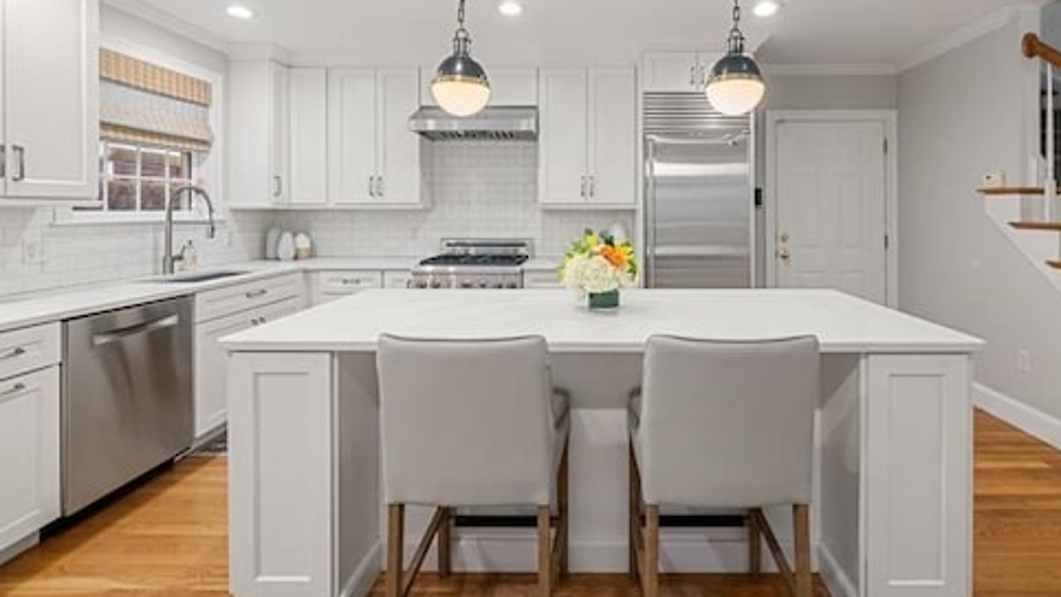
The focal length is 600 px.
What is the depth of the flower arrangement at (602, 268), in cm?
221.3
